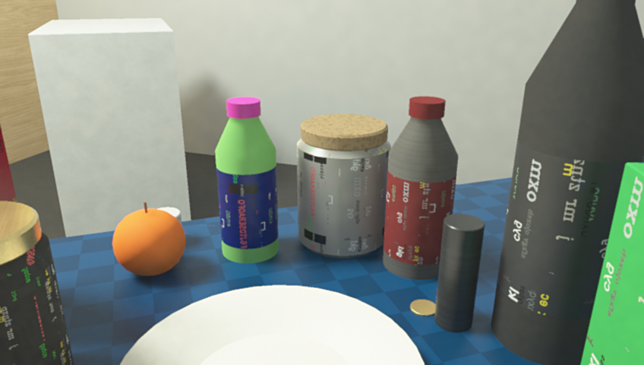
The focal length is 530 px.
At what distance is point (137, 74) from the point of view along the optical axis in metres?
2.094

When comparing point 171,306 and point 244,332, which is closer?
point 244,332

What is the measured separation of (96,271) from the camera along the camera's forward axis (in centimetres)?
48.3

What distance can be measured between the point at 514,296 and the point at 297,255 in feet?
0.699

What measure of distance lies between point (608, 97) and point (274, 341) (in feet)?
0.885

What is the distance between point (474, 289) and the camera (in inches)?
15.41

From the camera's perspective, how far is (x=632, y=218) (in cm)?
25.3

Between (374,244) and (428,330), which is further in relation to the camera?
(374,244)

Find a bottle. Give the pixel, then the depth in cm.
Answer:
(419,192), 44.2 cm

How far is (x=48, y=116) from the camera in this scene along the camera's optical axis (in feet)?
6.691

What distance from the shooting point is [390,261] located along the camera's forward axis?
1.578 feet

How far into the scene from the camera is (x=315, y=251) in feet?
1.667

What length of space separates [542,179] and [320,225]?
21.8 cm

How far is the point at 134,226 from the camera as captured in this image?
17.73 inches

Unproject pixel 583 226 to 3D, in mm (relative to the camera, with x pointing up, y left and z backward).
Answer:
(-28, -162, -328)

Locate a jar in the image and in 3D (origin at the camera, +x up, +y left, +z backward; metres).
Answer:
(342, 184), at (-0.002, -0.019, -0.474)

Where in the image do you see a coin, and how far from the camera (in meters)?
(423, 308), 0.428 meters

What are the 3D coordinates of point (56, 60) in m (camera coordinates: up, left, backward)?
(0.458, 0.996, -1.983)

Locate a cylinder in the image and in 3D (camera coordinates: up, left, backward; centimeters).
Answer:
(459, 271), at (-6.5, -9.9, -38.2)

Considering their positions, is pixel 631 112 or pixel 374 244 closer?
pixel 631 112

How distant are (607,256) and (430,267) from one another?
0.665 feet
